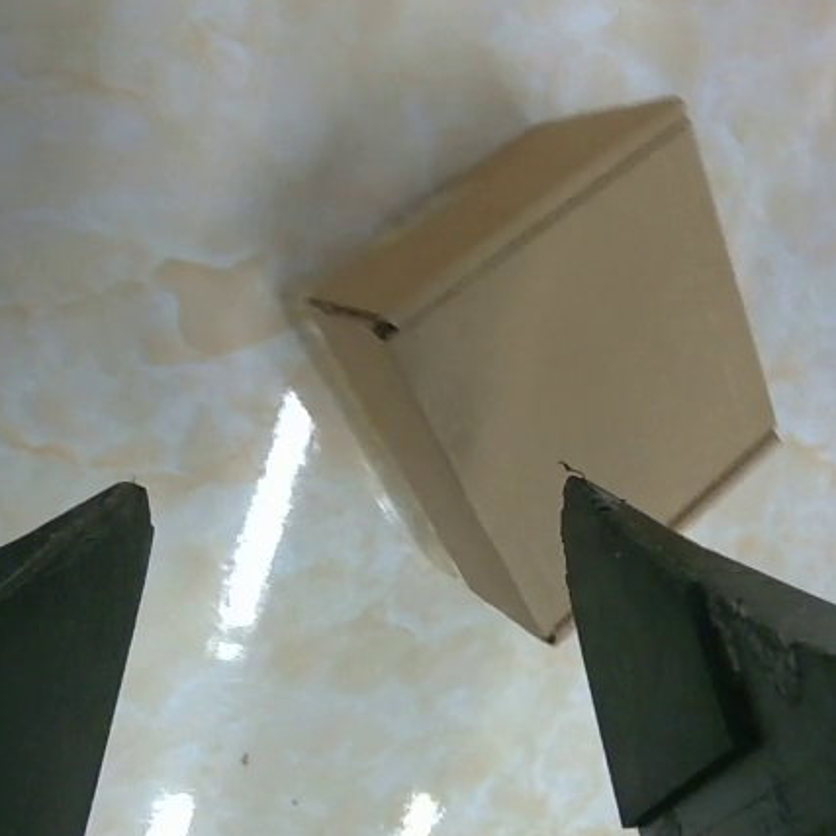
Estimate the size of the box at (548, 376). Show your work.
Real size: about 12.4 cm
Edges: (391, 493), (725, 246)
Size in pixels = sqrt((725 - 391)^2 + (493 - 246)^2) = 415 px
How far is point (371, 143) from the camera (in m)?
0.22
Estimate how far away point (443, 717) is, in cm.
28.7
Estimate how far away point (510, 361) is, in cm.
18.6
